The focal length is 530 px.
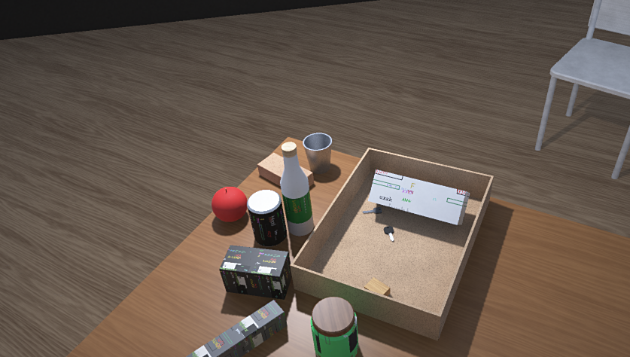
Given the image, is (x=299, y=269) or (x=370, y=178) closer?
(x=299, y=269)

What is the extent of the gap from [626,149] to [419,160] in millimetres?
1662

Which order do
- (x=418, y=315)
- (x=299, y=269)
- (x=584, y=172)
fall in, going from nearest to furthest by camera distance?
1. (x=418, y=315)
2. (x=299, y=269)
3. (x=584, y=172)

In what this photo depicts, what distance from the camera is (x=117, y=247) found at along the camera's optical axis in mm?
2486

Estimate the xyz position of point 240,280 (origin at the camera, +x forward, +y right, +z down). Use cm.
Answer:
(105.7, -14.8, 20.3)

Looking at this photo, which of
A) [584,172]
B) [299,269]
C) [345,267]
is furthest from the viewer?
[584,172]

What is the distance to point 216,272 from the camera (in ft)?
3.734

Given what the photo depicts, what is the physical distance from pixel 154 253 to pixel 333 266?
1536 millimetres

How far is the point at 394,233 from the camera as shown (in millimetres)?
1174

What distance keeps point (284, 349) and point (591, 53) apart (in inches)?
89.51

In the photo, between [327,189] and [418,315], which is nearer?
[418,315]

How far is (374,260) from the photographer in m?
1.121

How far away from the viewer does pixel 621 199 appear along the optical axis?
243.1 cm

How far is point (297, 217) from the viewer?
1158 mm

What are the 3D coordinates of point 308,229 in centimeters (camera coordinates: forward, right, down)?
(119.2, -1.5, 11.4)

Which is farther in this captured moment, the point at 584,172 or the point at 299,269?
the point at 584,172

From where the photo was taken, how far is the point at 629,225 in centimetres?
230.8

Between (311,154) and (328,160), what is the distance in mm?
52

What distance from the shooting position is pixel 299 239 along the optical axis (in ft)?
3.898

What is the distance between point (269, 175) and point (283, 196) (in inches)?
8.25

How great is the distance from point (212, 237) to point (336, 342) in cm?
44.5

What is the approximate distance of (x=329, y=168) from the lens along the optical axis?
4.466 feet

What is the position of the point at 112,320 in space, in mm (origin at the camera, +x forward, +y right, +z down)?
(1067, -407, 285)
